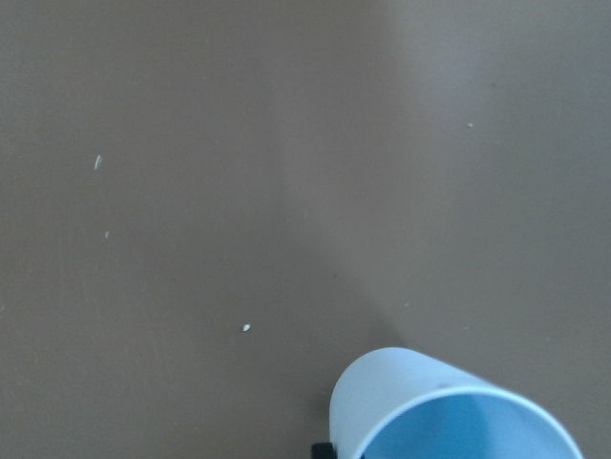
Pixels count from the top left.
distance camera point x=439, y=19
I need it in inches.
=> 9.0 inches
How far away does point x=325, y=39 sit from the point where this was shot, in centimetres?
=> 22.8 centimetres
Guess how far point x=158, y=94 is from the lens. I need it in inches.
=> 9.0 inches
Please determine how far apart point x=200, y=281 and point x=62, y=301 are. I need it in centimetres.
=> 7.2 centimetres
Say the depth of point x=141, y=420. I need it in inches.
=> 8.9 inches
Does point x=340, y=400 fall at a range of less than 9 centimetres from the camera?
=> no
